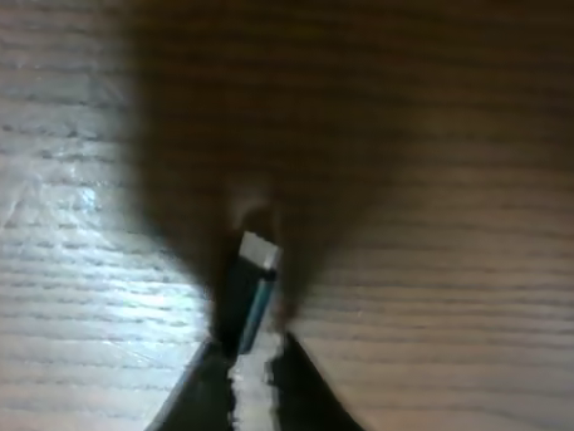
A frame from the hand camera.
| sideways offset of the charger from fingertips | Right 0.4 centimetres. |
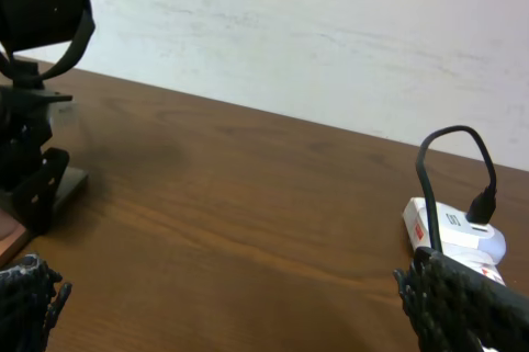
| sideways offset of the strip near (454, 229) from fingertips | Right 19.9 centimetres. |
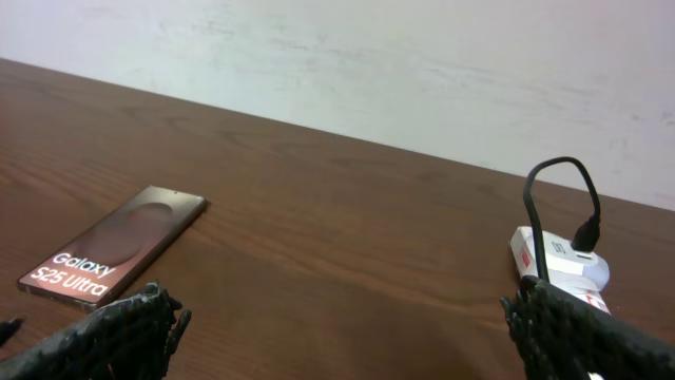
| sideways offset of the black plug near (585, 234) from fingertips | Right 22.9 centimetres. |
